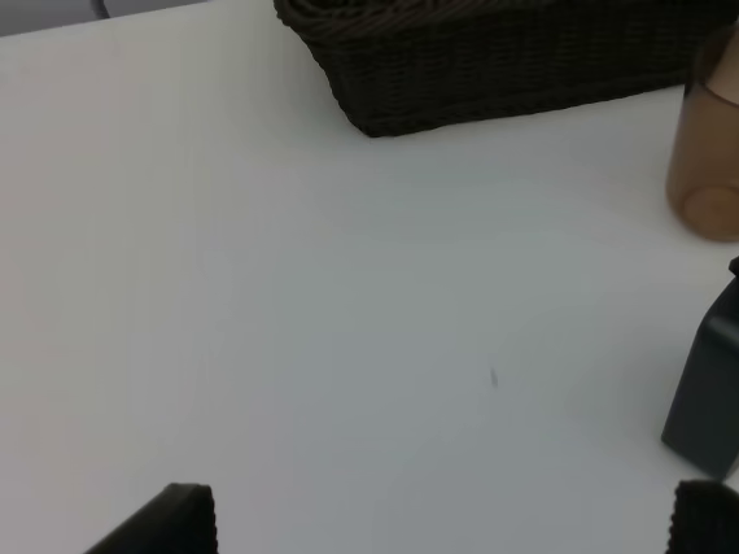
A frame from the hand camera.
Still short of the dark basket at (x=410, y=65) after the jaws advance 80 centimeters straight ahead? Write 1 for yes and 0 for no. 0
